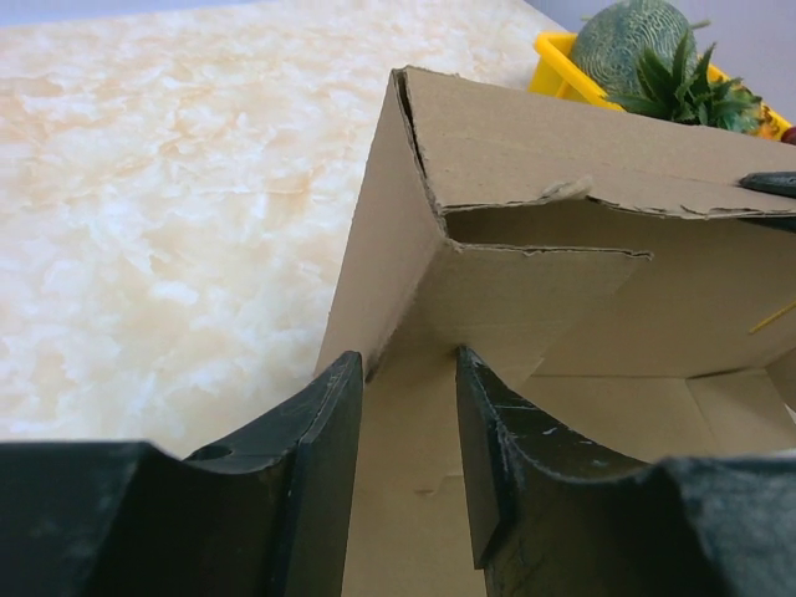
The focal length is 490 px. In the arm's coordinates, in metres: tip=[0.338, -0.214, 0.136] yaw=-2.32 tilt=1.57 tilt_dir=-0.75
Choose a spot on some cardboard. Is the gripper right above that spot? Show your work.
Cardboard: at (457, 260)
Spot straight below the gripper: (407, 361)
Gap right in the picture ≈ -0.002 m
Gap up in the picture ≈ -0.008 m (measured parallel to the ground, though from here the point appears above the landing spot)
Picture right, in the arm's axes = (cos(yaw), sin(yaw)) = (cos(-2.32), sin(-2.32)) = (-0.681, -0.732)
Picture up, in the arm's axes = (-sin(yaw), cos(yaw)) = (0.732, -0.681)
Move = gap right × picture right + gap up × picture up = -0.002 × (-0.681, -0.732) + (-0.008) × (0.732, -0.681) = (-0.004, 0.007) m
Goal = tip + move = (0.338, -0.214) + (-0.004, 0.007) = (0.334, -0.207) m
Distance to move = √((-0.004)² + 0.007²) = 0.008 m
Lined up (within 0.02 m)? 0.008 < 0.02, so yes
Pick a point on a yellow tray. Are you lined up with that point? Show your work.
Yellow tray: at (556, 77)
Spot straight below the gripper: (407, 361)
Gap right in the picture ≈ 0.164 m
Gap up in the picture ≈ 0.395 m
Picture right, in the arm's axes = (cos(yaw), sin(yaw)) = (cos(-2.32), sin(-2.32)) = (-0.681, -0.732)
Picture up, in the arm's axes = (-sin(yaw), cos(yaw)) = (0.732, -0.681)
Move = gap right × picture right + gap up × picture up = 0.164 × (-0.681, -0.732) + 0.395 × (0.732, -0.681) = (0.177, -0.389) m
Goal = tip + move = (0.338, -0.214) + (0.177, -0.389) = (0.515, -0.603) m
Distance to move = √(0.177² + (-0.389)²) = 0.427 m
Lined up (within 0.02 m)? 0.427 ≥ 0.02, so no
